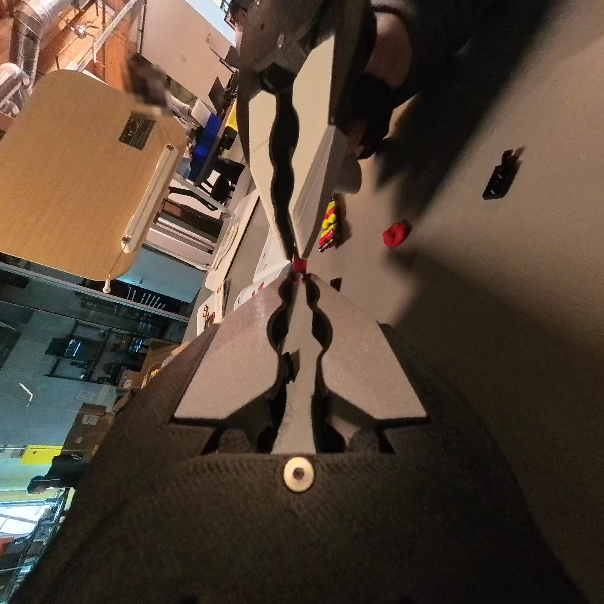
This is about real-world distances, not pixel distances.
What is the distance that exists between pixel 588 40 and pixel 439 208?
86mm

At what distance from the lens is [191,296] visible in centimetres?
475.2

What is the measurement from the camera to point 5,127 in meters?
2.126

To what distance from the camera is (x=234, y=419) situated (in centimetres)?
6.4

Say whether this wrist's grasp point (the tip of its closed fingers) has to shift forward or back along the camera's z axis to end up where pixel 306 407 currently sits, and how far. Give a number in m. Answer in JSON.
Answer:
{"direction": "forward", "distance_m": 0.024}

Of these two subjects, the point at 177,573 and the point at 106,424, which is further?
the point at 106,424

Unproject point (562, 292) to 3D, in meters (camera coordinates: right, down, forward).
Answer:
(0.093, -0.003, 0.090)

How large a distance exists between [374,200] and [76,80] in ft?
1.975

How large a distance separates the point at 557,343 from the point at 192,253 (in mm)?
4713

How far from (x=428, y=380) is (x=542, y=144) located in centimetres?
12.3

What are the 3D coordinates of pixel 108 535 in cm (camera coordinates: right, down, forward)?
(-3.3, 3.9, 4.3)

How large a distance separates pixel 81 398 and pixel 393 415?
19.858 feet

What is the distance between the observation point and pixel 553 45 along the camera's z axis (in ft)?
0.410

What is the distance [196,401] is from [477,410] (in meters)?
0.102

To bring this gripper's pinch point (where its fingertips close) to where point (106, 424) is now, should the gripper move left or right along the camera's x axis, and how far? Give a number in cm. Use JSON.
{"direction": "left", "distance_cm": 240.9}

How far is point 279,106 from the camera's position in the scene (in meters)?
0.141

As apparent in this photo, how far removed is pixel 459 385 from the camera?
10.6 cm

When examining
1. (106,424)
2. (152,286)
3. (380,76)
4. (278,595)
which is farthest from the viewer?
(152,286)

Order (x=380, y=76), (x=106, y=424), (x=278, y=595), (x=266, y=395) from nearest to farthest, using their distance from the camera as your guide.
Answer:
(x=278, y=595) → (x=266, y=395) → (x=380, y=76) → (x=106, y=424)

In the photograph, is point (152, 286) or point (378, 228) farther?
point (152, 286)

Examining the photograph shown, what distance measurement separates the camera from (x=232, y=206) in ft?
2.316

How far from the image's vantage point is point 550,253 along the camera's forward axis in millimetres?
97

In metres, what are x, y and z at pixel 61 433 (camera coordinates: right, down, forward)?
(-3.975, 2.179, 4.183)

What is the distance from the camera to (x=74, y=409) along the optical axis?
170.68 inches

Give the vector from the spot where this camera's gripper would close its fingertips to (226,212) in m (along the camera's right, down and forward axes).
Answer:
(-0.169, -0.186, 0.419)

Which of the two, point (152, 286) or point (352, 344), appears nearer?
point (352, 344)

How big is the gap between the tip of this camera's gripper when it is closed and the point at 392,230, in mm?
67
